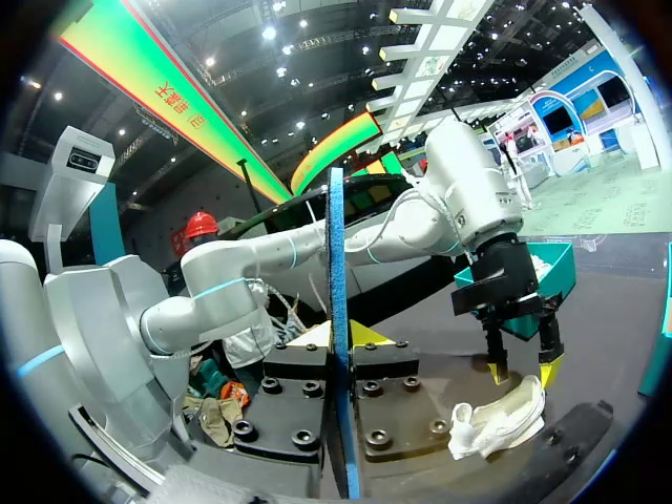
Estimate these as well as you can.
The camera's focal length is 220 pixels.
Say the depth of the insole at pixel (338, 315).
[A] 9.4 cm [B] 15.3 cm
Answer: A
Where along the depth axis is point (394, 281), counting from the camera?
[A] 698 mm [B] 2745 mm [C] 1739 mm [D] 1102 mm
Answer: B
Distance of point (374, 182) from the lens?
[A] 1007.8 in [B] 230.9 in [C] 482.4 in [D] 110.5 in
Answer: D
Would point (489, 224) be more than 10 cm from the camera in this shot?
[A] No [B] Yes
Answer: B
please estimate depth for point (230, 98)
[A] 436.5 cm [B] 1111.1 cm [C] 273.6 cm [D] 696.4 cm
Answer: A
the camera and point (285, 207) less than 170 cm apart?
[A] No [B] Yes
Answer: A
